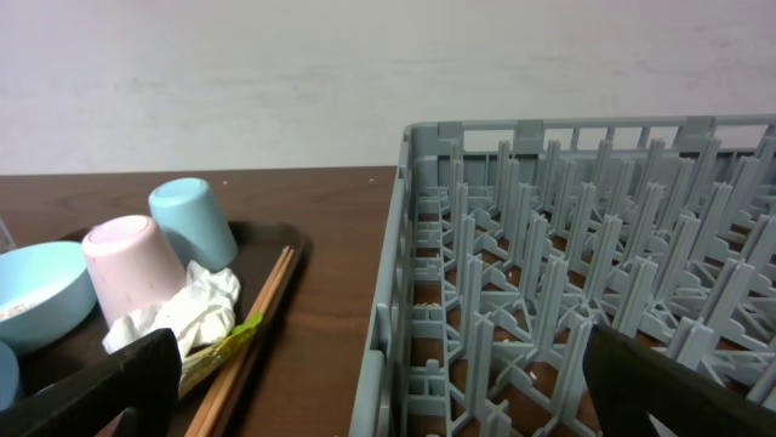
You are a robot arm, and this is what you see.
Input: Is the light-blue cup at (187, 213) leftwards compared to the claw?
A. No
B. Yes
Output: B.
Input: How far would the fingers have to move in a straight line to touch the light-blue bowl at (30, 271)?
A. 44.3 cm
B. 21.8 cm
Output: A.
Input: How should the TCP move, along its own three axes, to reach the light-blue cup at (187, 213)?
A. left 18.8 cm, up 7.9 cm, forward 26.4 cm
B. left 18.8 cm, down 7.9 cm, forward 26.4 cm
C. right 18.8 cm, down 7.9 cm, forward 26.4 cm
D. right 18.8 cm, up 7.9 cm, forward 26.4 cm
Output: B.
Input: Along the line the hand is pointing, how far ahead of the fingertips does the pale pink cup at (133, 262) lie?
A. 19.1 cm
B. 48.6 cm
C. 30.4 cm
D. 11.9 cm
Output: A.
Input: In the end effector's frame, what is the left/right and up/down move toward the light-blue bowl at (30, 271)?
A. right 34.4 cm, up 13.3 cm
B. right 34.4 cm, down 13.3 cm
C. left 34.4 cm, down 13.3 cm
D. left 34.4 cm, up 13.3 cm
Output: C.
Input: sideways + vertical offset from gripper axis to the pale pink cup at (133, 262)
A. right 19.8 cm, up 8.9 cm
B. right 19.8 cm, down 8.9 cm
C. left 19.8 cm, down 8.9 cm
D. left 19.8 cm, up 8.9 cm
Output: C.
